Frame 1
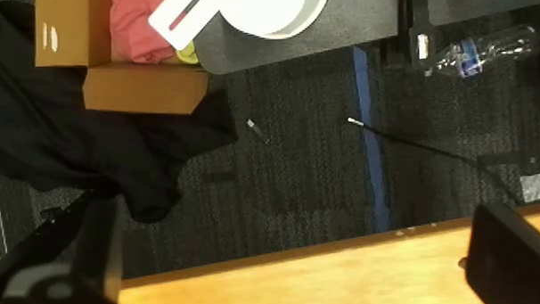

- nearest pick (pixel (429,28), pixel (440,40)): pixel (429,28)
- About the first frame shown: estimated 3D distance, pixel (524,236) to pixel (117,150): 4 feet
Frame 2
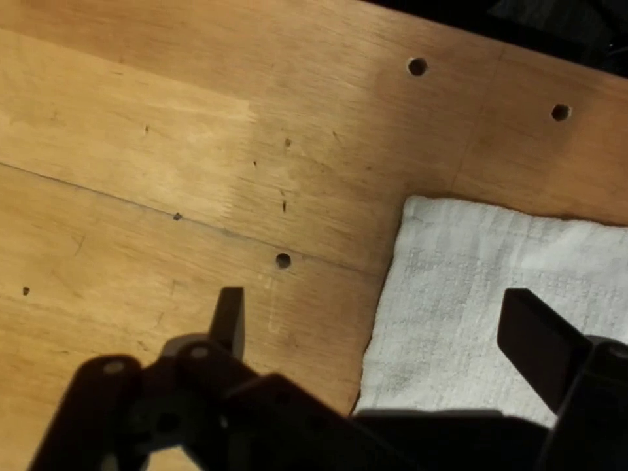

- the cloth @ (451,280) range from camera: 1 foot
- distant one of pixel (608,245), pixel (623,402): pixel (608,245)
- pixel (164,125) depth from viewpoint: 1 foot
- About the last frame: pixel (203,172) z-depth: 1 foot
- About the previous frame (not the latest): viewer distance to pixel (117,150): 4 feet
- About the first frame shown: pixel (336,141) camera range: 5 feet
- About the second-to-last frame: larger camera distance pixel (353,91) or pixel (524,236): pixel (353,91)
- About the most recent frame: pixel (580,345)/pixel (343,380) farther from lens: pixel (343,380)
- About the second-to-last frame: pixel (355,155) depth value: 5 feet
